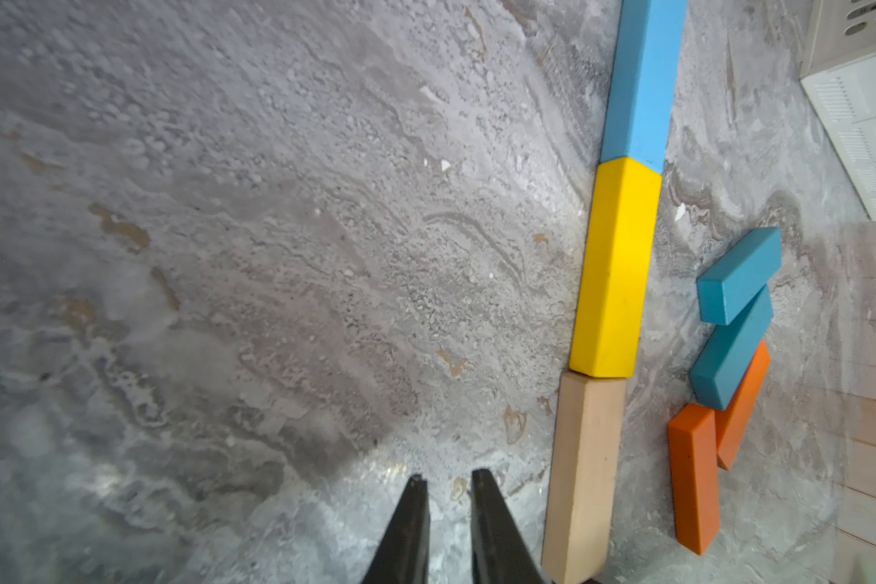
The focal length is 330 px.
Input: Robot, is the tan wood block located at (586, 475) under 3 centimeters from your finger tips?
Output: no
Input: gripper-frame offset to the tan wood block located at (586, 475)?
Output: 5.9 centimeters right, 3.9 centimeters down, 3.1 centimeters forward
